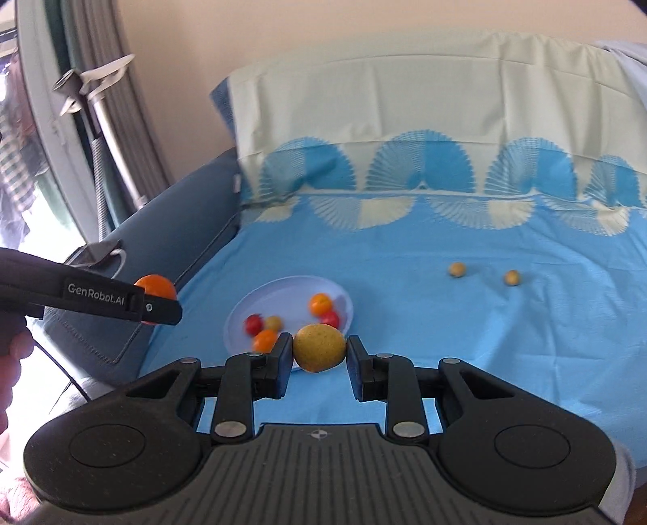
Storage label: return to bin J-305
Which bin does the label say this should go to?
J-305

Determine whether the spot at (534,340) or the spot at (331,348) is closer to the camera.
spot at (331,348)

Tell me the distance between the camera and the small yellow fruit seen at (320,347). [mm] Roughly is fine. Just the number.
124

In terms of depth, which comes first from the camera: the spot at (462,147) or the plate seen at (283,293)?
plate seen at (283,293)

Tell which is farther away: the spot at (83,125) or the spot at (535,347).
spot at (83,125)

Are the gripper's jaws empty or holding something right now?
Holding something

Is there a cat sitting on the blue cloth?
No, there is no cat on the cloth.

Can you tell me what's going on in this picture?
A black gripper holds a round yellowish object over a blue and cream cloth, with a plate of small colorful round items behind it and another gripper at the left holding an orange one.

